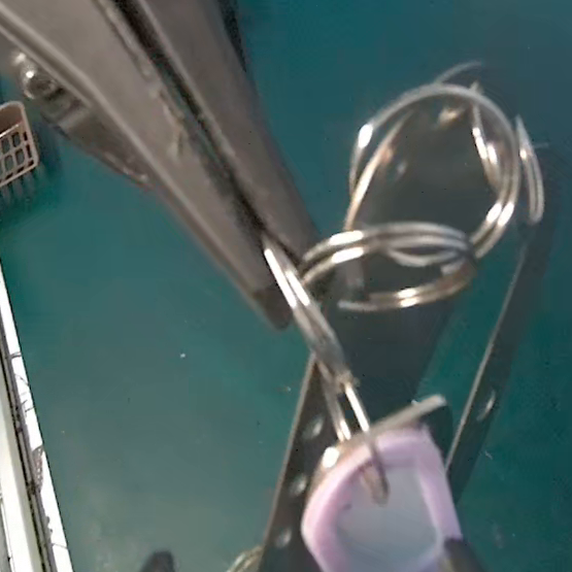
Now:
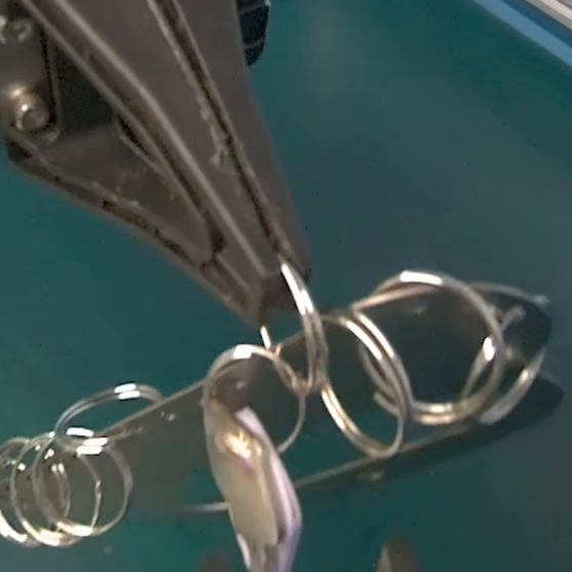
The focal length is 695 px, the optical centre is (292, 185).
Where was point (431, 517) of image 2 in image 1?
out of view
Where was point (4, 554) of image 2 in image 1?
[216, 494]
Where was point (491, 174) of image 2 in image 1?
out of view
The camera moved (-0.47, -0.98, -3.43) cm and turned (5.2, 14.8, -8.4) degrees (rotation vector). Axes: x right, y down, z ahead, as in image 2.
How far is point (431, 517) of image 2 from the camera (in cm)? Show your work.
Match in image 1: out of view, so can't triangulate
Estimated depth: about 39.0 cm
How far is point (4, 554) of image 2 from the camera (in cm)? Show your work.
Match in image 1: (216, 494)
Lens distortion: small, but non-square pixels can throw off triangulation
Estimated depth: about 36.7 cm
